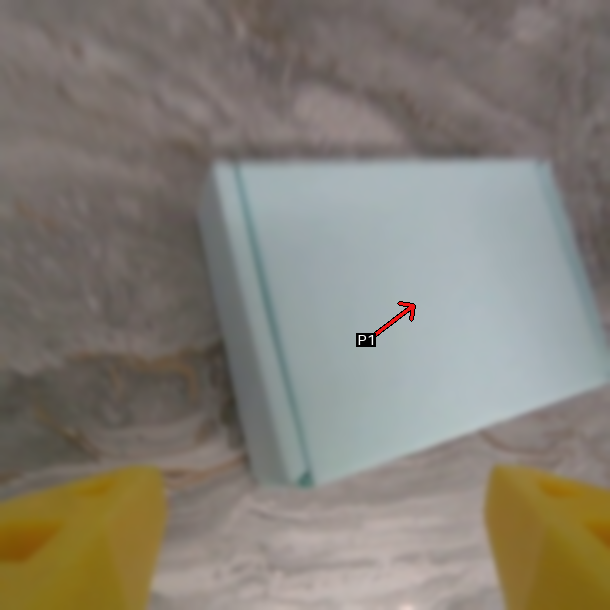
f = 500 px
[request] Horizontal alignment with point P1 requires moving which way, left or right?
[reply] right
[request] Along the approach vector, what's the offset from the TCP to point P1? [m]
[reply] around 0.088 m
